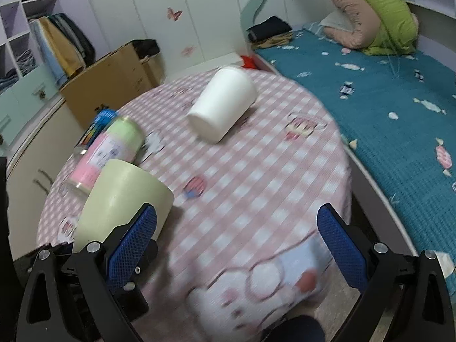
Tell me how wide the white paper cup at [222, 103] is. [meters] 0.062 m
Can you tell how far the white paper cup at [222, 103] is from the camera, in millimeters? 245 mm
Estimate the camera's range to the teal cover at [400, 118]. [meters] 0.557 m
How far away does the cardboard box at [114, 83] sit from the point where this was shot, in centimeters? 90.5 cm
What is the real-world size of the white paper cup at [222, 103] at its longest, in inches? 4.1 in
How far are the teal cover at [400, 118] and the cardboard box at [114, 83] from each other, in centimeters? 132.0 cm
